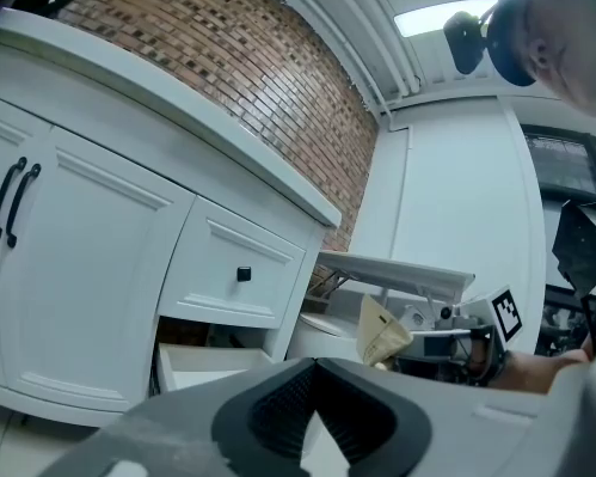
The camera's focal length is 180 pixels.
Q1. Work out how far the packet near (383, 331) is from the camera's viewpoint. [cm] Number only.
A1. 14.6

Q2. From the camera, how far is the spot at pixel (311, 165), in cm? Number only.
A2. 108.6

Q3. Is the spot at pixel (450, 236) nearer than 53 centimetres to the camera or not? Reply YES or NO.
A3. NO.

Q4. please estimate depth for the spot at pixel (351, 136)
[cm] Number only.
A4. 134.2

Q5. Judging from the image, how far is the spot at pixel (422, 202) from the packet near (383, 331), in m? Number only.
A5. 1.302

